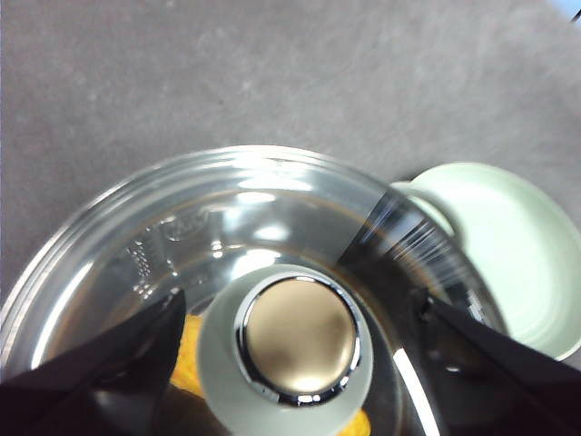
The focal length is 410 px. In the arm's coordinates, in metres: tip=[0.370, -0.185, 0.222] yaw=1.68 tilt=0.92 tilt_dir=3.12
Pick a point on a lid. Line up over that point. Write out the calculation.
Lid: at (227, 209)
Spot straight below the gripper: (290, 316)
Offset right in the image ~ -0.028 m
Offset up in the image ~ 0.087 m
Image right, in the arm's axes = (cos(yaw), sin(yaw)) = (cos(1.68), sin(1.68)) = (-0.109, 0.994)
Image up, in the arm's axes = (-sin(yaw), cos(yaw)) = (-0.994, -0.109)
Move = offset right * image right + offset up * image up = -0.028 * (-0.109, 0.994) + 0.087 * (-0.994, -0.109) = (-0.083, -0.037) m
Goal = tip + move = (0.370, -0.185) + (-0.083, -0.037) = (0.287, -0.222) m
Length of the move = sqrt((-0.083)**2 + (-0.037)**2) = 0.091 m
Already lined up (within 0.02 m)? 0.091 >= 0.02, so no
